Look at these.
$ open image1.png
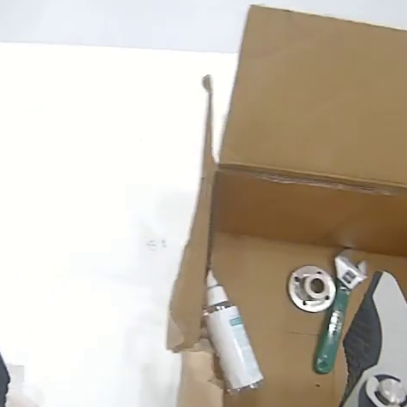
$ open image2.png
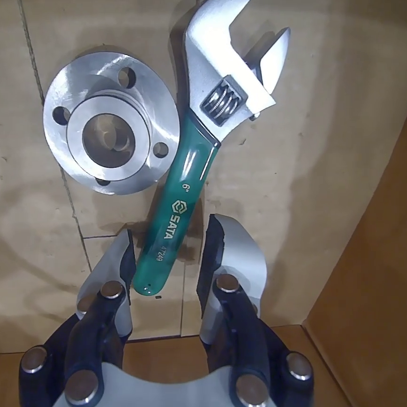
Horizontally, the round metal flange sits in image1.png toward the right.
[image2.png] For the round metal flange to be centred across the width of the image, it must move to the right.
